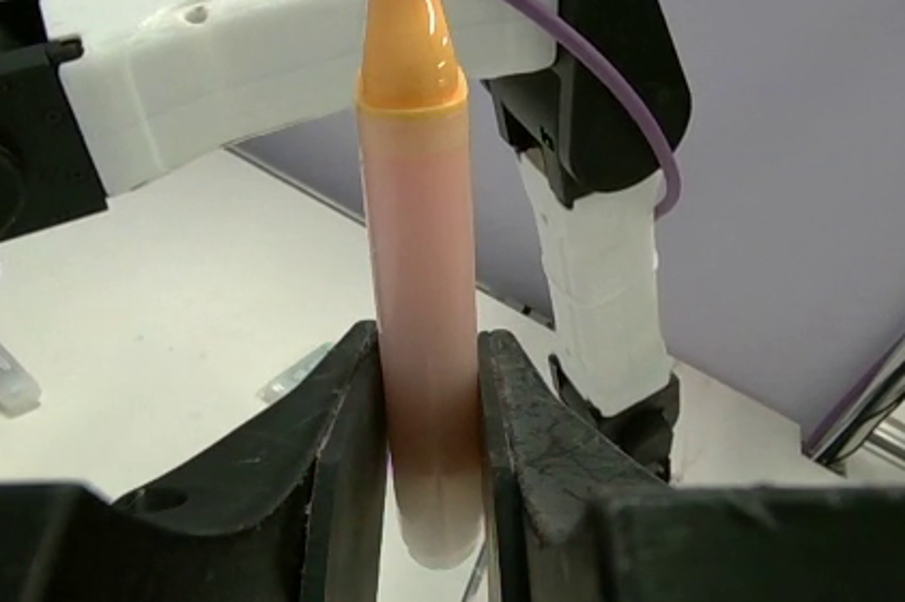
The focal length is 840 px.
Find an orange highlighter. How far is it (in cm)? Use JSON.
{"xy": [411, 87], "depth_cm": 9.5}
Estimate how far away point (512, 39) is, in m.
0.317
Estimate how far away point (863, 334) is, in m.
0.821
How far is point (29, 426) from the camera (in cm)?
49.2
